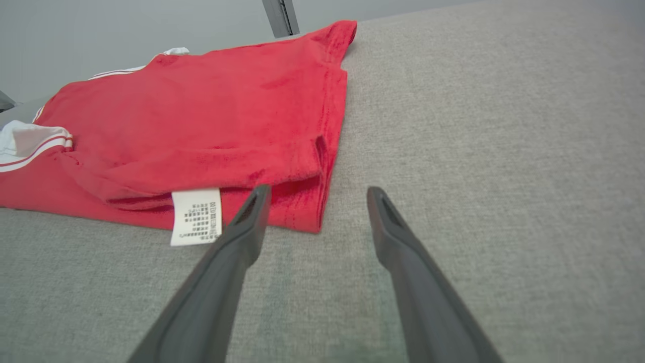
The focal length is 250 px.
[INFO] farther from camera (the spot at pixel (531, 328) vs the spot at pixel (437, 112)): spot at pixel (437, 112)
[INFO] the spot at pixel (337, 233) distance from the white care label at (196, 217) (inches): 3
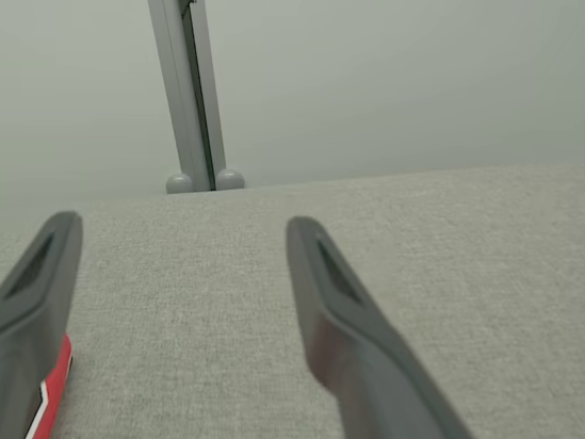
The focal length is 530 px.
[INFO] farther from camera (the spot at pixel (473, 234) vs the spot at pixel (433, 108)): spot at pixel (433, 108)
[INFO] the spot at pixel (535, 44) distance from the spot at pixel (323, 109) (inches): 10
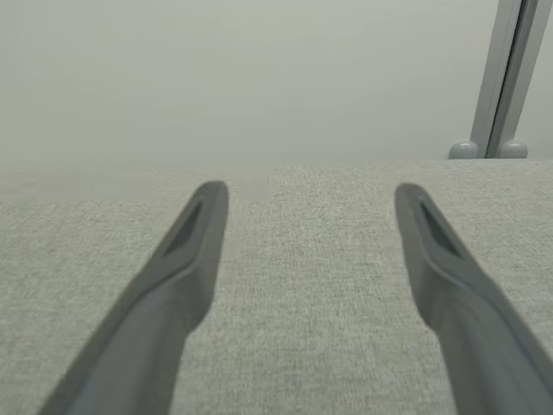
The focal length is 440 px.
[INFO] farther from camera (the spot at pixel (188, 128) vs the spot at pixel (524, 217)): spot at pixel (188, 128)
[INFO] the spot at pixel (473, 45) distance from the grey post at (523, 7) (inches): 3
